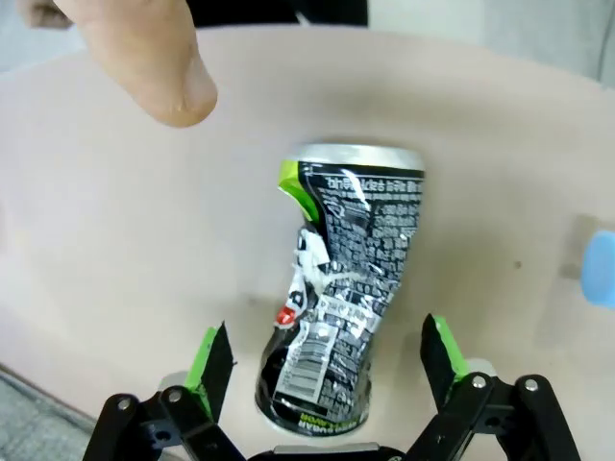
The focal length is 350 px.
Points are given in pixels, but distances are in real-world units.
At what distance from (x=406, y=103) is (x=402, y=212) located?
55mm

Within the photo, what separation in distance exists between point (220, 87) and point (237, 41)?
2.4cm

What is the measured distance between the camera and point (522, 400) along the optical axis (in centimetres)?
8.1

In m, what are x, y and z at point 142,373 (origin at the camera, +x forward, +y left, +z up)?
(0.194, 0.103, -0.084)

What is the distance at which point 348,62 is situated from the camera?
13.9cm

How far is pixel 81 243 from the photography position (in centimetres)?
18.7

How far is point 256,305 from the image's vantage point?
0.17 metres

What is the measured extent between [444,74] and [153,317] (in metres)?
0.19

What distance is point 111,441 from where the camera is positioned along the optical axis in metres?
0.07

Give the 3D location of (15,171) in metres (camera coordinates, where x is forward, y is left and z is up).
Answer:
(0.193, 0.215, 0.050)

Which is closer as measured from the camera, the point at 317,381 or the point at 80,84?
the point at 317,381

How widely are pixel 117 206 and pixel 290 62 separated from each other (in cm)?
11.9

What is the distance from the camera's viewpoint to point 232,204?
0.530 feet

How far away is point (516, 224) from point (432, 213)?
40 millimetres

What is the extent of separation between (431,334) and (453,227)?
0.05 metres

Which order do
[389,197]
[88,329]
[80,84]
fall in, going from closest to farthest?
[389,197] < [80,84] < [88,329]

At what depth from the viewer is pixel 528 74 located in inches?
4.81

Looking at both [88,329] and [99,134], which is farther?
[88,329]

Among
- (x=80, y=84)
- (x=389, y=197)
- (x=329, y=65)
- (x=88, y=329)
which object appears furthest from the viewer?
(x=88, y=329)

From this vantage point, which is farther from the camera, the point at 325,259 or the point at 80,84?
the point at 80,84

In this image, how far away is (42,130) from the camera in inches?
7.11

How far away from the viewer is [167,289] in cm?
17.8

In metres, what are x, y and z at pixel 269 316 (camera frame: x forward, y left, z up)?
(0.168, 0.018, -0.037)
